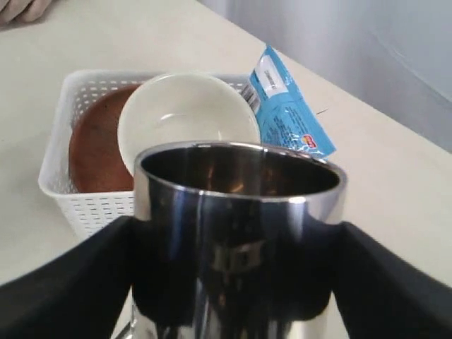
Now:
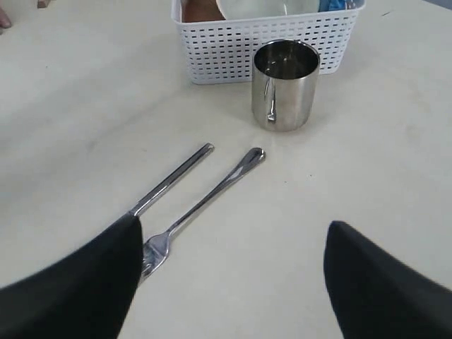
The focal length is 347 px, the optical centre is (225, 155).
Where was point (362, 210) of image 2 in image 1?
out of view
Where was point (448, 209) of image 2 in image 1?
out of view
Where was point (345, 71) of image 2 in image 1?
hidden
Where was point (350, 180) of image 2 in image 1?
out of view
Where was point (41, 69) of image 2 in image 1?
out of view
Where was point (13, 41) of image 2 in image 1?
out of view
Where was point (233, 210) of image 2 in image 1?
out of view
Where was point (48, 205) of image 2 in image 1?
out of view
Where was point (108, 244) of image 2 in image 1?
on the gripper
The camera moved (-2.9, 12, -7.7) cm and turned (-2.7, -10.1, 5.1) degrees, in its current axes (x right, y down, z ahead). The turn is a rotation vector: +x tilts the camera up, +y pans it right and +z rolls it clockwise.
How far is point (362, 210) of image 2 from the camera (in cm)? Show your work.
Same point in image 1: out of view, so can't triangulate
Depth: about 32.9 cm
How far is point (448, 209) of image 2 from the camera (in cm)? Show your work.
Same point in image 1: out of view, so can't triangulate
Depth: about 32.4 cm
